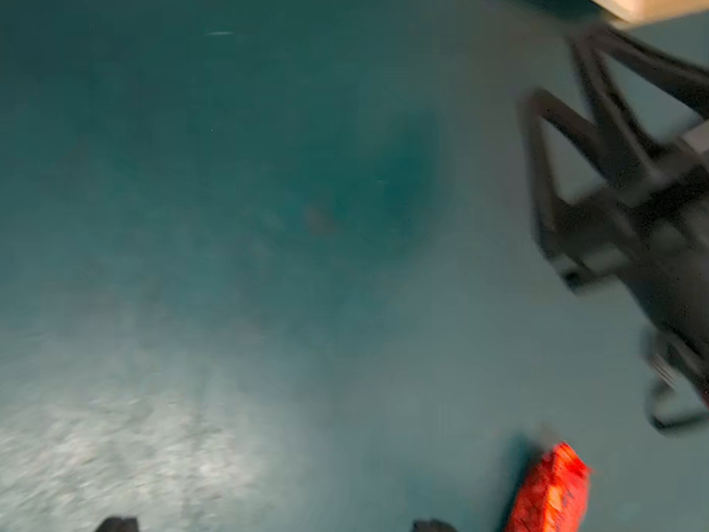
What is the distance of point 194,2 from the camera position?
8.24 inches

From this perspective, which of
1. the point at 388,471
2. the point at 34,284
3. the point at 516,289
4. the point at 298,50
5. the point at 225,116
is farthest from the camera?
the point at 516,289

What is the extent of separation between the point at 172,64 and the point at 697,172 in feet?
0.69

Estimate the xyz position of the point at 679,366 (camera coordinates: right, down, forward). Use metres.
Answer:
(0.133, 0.039, 0.241)

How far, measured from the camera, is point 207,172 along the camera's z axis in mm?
221

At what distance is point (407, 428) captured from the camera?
12.65 inches

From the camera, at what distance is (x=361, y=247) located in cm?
28.3

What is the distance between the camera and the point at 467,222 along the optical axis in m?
0.34

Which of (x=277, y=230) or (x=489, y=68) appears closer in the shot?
(x=277, y=230)

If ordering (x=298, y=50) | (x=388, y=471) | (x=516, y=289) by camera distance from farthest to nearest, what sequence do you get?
(x=516, y=289), (x=388, y=471), (x=298, y=50)

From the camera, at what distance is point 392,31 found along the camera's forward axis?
28.1 cm

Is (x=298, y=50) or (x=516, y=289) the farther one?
(x=516, y=289)

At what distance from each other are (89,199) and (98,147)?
0.064 ft

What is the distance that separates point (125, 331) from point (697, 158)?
235 millimetres

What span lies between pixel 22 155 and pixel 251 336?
0.12 meters

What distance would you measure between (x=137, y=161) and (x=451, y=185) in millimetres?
190

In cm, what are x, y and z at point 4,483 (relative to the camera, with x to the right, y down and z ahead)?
(-13.5, 7.8, 18.0)

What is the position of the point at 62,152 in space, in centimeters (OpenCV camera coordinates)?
(-11.2, -4.1, 18.2)

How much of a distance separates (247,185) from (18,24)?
10.7cm

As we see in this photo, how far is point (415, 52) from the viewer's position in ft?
0.96

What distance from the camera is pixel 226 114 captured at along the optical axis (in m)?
0.22

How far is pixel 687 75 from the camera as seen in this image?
243 millimetres

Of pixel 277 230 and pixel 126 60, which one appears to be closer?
pixel 126 60
